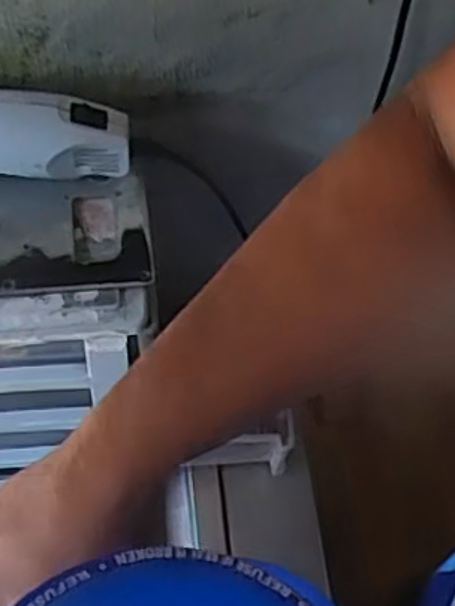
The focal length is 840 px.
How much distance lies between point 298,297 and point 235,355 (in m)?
0.036

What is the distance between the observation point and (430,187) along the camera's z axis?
0.349 m

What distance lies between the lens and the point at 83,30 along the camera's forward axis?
50.8cm

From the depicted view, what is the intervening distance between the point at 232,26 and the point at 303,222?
0.687ft

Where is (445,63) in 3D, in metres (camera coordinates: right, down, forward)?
(0.087, -0.094, 0.359)

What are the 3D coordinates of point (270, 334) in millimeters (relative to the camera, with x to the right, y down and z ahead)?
(18, 14, 356)

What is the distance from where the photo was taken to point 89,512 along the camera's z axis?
1.164ft

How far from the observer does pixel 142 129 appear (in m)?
0.584

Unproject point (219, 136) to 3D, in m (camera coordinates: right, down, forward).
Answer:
(-0.006, -0.112, 0.603)

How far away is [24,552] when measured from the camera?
0.358 metres

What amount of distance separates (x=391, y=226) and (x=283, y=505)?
0.400m

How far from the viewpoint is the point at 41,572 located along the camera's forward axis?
358 mm

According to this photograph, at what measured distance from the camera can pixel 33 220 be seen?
51.3cm

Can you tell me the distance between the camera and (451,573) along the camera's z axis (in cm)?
68.6

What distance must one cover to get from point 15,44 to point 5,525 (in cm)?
28.3

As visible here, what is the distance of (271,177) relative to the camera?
64.6 centimetres
